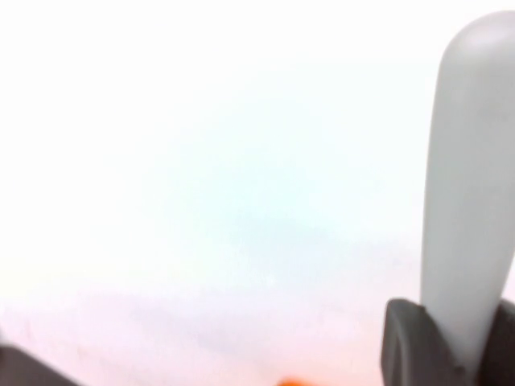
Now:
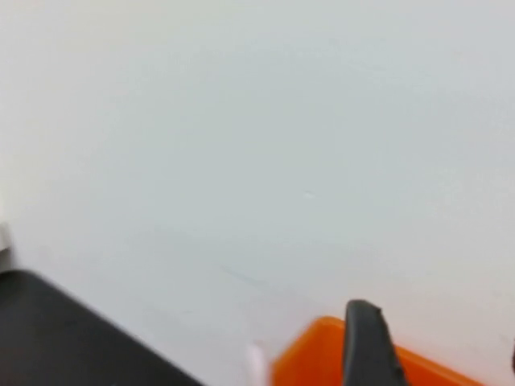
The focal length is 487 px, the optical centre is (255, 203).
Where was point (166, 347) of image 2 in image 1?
out of view
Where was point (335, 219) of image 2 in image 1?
[291, 291]
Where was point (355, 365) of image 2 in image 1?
on the gripper
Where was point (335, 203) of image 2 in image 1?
[290, 277]
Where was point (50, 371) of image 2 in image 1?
out of view
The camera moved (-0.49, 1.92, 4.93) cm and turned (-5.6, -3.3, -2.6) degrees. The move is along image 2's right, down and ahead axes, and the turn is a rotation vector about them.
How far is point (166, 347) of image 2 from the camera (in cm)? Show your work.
In image 1: out of view, so can't triangulate
Depth by eye ≈ 41.2 cm
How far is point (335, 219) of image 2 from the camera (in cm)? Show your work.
In image 1: (291, 291)
Lens distortion: small
With the camera's turn undone = (291, 291) rotated by (5.6, 3.3, 2.6) degrees = (316, 245)
Disparity in y = 245 − 219 = 26 px
Pixels from centre = 245 − 203 = 42 px
Depth = (focal length × move down − pixels from centre × move ahead) / disparity = (487 × 1.92 − 42 × 4.93) / 26 = (935.04 − 207.06) / 26 = 727.98 / 26 = 28.0 cm
